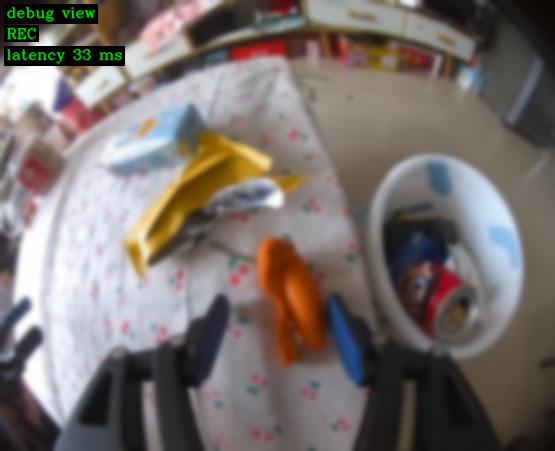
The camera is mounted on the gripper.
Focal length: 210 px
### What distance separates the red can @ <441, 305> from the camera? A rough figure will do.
about 4 inches

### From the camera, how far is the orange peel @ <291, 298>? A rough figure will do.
about 4 inches

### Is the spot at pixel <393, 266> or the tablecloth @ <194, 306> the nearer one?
the tablecloth @ <194, 306>

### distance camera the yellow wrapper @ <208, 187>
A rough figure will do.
about 5 inches

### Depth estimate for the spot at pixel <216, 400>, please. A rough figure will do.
about 4 inches

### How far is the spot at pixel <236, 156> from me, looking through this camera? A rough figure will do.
about 6 inches

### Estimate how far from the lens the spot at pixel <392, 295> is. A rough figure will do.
about 5 inches

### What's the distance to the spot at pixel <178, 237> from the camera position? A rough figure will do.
about 5 inches

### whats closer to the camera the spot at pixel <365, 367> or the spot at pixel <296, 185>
the spot at pixel <365, 367>

